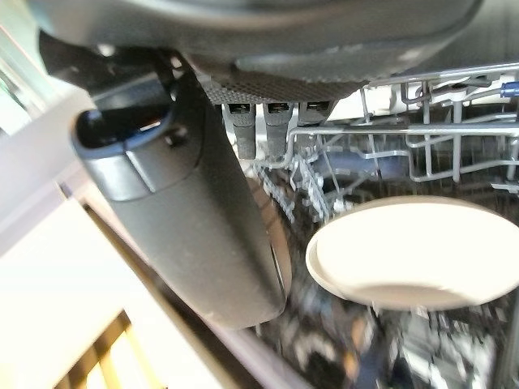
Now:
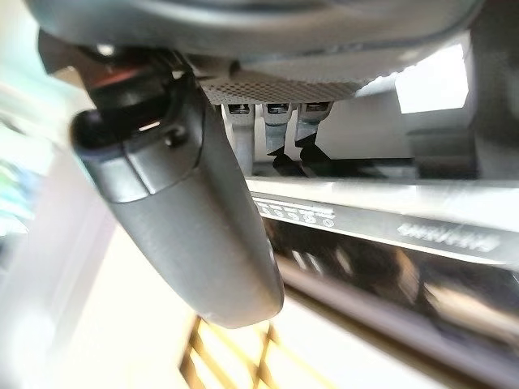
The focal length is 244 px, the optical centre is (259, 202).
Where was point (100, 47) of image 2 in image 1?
on the gripper
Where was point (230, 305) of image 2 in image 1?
moved
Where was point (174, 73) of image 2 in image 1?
on the gripper
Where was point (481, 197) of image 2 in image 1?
out of view
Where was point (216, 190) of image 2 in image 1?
on the gripper
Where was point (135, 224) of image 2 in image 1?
on the gripper
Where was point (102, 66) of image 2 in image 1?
on the gripper
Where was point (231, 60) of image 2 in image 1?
on the gripper
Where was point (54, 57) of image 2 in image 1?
on the gripper
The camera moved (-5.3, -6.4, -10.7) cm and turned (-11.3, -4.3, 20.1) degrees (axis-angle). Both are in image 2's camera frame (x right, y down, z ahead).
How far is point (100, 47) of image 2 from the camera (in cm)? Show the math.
In image 1: it moves with the camera, so can't triangulate
Estimated depth: about 4.8 cm
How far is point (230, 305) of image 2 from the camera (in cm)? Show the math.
In image 1: it moved, so can't triangulate
Estimated depth: about 8.4 cm
